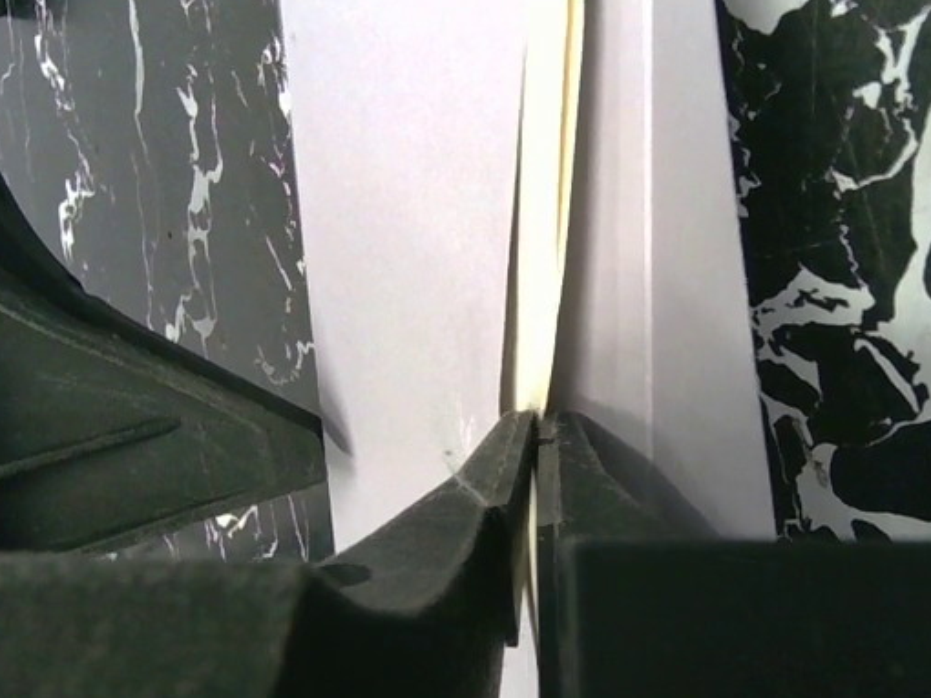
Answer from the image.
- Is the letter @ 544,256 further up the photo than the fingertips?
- Yes.
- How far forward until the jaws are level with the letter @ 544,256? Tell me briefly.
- Approximately 1.9cm.
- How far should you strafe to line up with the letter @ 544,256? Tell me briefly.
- Roughly 0.3cm to the right for the letter @ 544,256.
